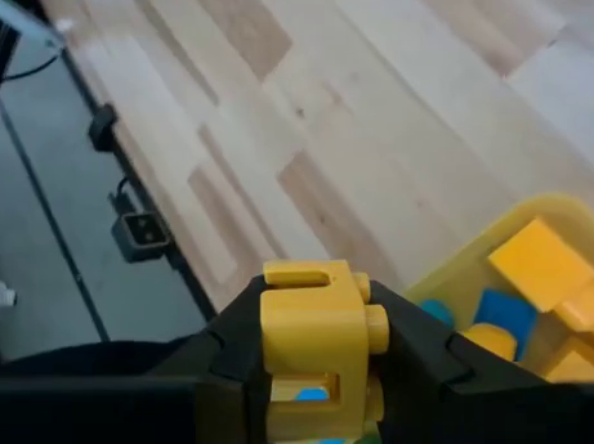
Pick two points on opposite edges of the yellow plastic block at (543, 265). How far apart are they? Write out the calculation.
Actual size ≈ 3.2 cm
Opposite edges: (519, 290), (566, 243)
Size in the image = √((566 - 519)² + (290 - 243)²) = 66 px
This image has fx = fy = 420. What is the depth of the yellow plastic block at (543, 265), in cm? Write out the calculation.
Distance from the camera = focal length · actual size / size in the image = 420 · 3.2 / 66 = 20.4 cm
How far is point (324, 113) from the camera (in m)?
0.348
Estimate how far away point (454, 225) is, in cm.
29.4
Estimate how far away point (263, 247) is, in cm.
39.0
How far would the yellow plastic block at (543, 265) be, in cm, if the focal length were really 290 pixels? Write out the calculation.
Distance from the camera = focal length · actual size / size in the image = 290 · 3.2 / 66 = 14.1 cm
